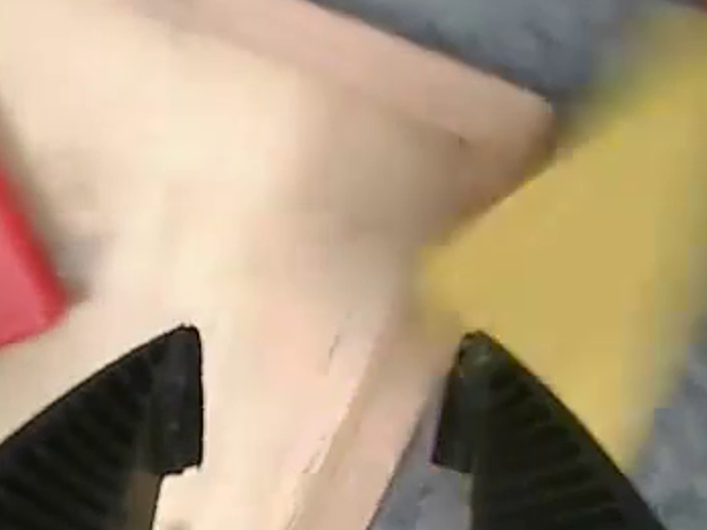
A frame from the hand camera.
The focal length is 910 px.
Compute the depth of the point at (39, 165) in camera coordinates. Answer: 0.155 meters.
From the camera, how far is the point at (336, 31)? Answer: 0.146 meters.
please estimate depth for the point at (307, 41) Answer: 0.146 meters.
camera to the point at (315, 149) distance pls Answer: 0.157 meters.
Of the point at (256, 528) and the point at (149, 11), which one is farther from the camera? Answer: The point at (256, 528).
